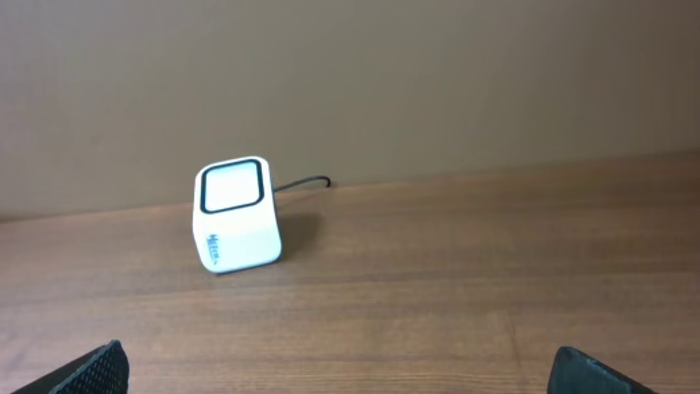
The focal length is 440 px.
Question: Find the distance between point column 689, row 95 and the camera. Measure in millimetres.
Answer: 549 millimetres.

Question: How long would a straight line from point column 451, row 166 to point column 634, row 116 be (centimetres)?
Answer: 23.5 centimetres.

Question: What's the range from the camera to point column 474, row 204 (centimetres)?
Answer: 53.2 centimetres.

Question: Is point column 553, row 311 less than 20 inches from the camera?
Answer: Yep.

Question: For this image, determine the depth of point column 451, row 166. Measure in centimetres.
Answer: 61.4 centimetres.

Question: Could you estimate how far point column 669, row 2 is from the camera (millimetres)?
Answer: 505 millimetres.

